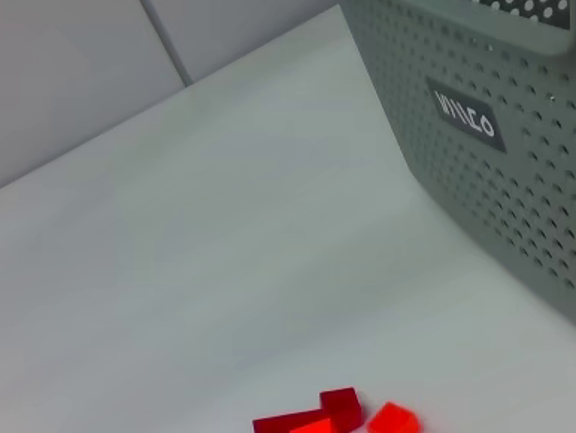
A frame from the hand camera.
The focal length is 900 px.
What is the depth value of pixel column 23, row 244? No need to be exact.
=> 67 cm
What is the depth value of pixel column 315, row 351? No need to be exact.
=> 44 cm
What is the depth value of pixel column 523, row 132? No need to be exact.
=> 31 cm
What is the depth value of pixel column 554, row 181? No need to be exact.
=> 31 cm
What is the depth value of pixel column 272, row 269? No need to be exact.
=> 51 cm
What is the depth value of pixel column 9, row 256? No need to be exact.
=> 67 cm
